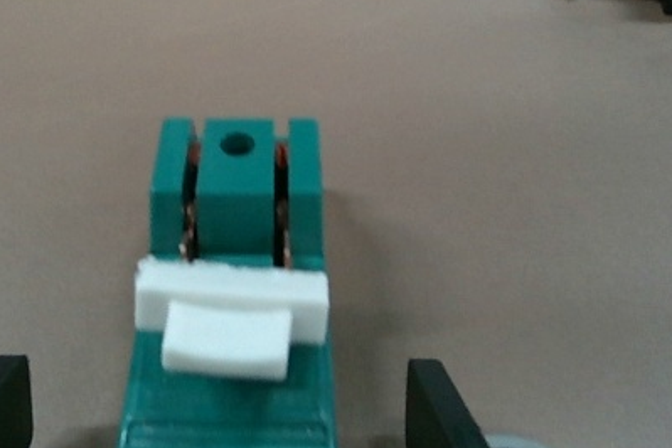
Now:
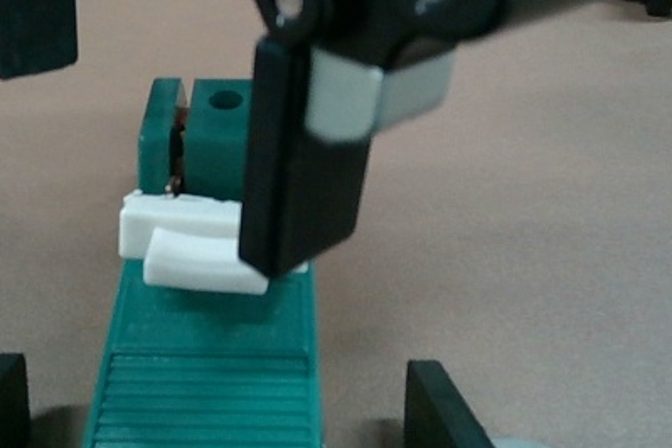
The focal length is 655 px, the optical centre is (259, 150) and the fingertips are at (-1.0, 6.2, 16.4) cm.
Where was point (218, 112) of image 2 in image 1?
[230, 158]
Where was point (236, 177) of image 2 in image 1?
[250, 229]
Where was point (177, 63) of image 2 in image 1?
[184, 86]
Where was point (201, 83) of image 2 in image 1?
[212, 123]
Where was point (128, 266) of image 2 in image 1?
[144, 338]
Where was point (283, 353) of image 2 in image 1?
[301, 422]
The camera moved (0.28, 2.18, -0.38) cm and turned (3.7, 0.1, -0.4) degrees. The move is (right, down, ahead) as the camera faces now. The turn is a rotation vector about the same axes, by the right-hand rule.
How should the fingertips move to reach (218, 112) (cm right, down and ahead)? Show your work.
In image 1: (230, 158)
Lens distortion: small
With the camera's turn undone = (230, 158) rotated by (-3.7, -0.1, 0.4) degrees = (229, 200)
Shift in y = 200 - 112 = 88 px
Pixels from centre = 200 - 150 = 50 px
Depth = (focal length * move down - pixels from centre * move ahead) / shift = (655 * 2.18 - 50 * (-0.38)) / 88 = (1427.9 - (-19)) / 88 = 1446.9 / 88 = 16.4 cm
Right of the camera = (x - centre x) * depth / focal length = (218 - 259) * 16.4 / 655 = -1.0 cm
Down from the camera = (y - centre y) * depth / focal length = (112 - 150) * 16.4 / 655 = -1.0 cm
Offset = (right, down, depth) - fingertips = (-1.0, -1.0, 16.4) - (-1.0, 6.2, 16.4) = (0.0, -7.2, 0.0) cm
Between the fingers? no
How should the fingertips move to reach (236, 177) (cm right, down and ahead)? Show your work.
In image 1: (250, 229)
Lens distortion: small
With the camera's turn undone = (250, 229) rotated by (-3.7, -0.1, 0.4) degrees = (248, 272)
Shift in y = 272 - 177 = 95 px
Pixels from centre = 272 - 150 = 122 px
Depth = (focal length * move down - pixels from centre * move ahead) / shift = (655 * 2.18 - 122 * (-0.38)) / 95 = (1427.9 - (-46.36)) / 95 = 1474.26 / 95 = 15.5 cm
Right of the camera = (x - centre x) * depth / focal length = (236 - 259) * 15.5 / 655 = -0.5 cm
Down from the camera = (y - centre y) * depth / focal length = (177 - 150) * 15.5 / 655 = 0.6 cm
Offset = (right, down, depth) - fingertips = (-0.5, 0.6, 15.5) - (-1.0, 6.2, 16.4) = (0.5, -5.6, -0.9) cm
Between the fingers? no
